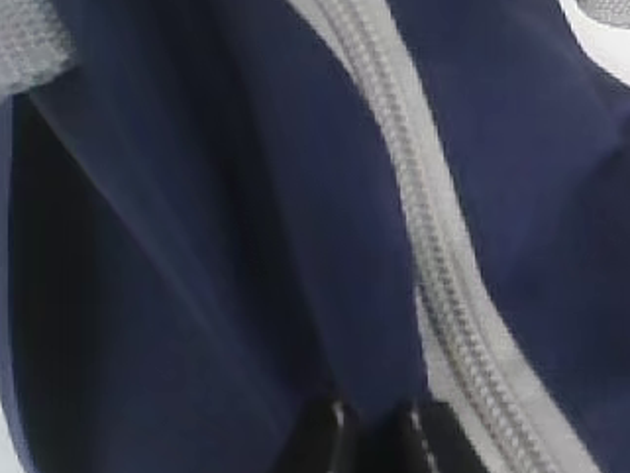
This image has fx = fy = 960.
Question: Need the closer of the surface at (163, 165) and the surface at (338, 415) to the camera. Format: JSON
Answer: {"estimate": "surface at (338, 415)"}

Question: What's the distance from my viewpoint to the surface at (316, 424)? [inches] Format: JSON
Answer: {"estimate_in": 4.3}

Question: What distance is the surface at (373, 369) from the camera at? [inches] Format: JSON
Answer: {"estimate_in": 4.9}

